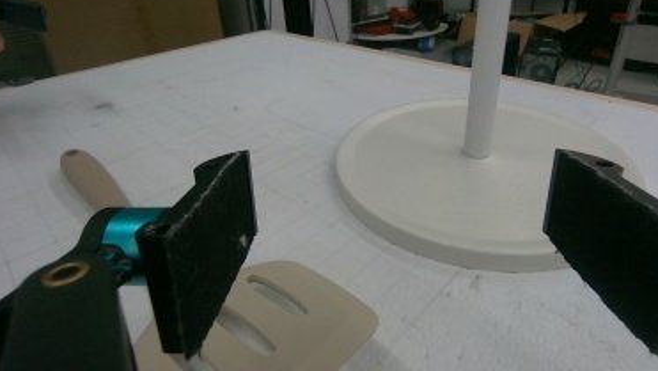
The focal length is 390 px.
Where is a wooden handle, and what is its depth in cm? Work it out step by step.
Position in the image: (87, 174)
Endpoints: (81, 194), (106, 169)
Span in pixels = √((106 − 81)² + (194 − 169)²) = 35 px
Physical span ≈ 2.3 cm
Depth = focal length × physical span / span in pixels = 390 × 2.3 / 35 = 25.6 cm
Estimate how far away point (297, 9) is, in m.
1.511
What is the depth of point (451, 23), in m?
3.184
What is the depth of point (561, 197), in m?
0.094
